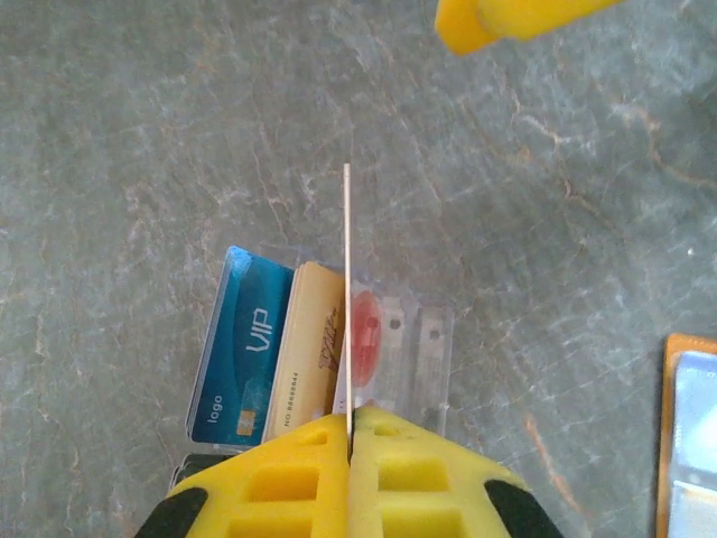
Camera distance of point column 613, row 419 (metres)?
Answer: The depth is 0.259 metres.
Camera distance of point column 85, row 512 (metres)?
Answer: The depth is 0.295 metres.
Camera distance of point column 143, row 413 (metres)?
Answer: The depth is 0.311 metres.
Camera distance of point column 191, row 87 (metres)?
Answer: The depth is 0.405 metres.
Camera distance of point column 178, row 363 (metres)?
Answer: The depth is 0.319 metres.
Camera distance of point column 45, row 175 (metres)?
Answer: The depth is 0.401 metres.
